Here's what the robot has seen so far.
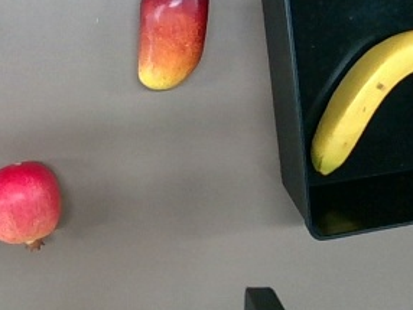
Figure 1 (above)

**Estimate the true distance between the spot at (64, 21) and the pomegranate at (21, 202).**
approximately 7.1 in

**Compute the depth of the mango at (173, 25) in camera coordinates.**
approximately 19.5 in

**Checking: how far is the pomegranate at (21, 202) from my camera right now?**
approximately 20.1 in

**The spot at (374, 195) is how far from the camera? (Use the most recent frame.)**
approximately 23.7 in

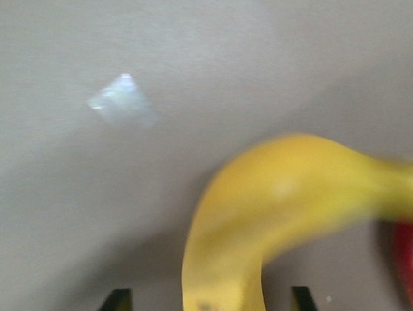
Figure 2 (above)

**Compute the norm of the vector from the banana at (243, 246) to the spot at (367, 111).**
approximately 4.9 in

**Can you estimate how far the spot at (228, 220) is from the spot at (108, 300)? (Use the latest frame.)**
approximately 2.2 in

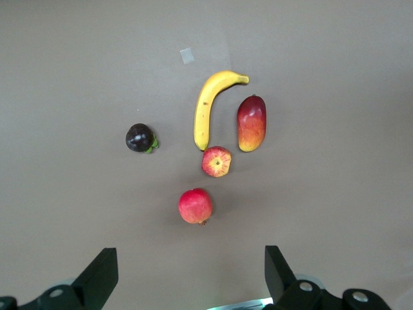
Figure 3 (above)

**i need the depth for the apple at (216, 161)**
approximately 21.0 in

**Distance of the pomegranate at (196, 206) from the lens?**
approximately 21.7 in

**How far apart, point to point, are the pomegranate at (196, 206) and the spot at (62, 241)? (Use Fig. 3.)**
approximately 14.4 in

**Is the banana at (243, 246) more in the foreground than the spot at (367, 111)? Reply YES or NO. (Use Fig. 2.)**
YES

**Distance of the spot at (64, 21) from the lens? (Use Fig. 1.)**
approximately 20.7 in

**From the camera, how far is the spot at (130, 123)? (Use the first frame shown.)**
approximately 22.4 in

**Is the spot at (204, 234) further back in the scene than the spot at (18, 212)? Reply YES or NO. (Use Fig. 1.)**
YES

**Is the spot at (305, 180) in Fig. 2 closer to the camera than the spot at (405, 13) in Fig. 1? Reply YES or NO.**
YES

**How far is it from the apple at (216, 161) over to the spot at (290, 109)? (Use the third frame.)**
approximately 8.4 in

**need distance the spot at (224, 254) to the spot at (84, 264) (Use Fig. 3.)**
approximately 14.2 in

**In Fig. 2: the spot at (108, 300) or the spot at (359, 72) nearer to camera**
the spot at (108, 300)

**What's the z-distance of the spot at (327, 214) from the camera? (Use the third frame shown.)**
approximately 24.6 in

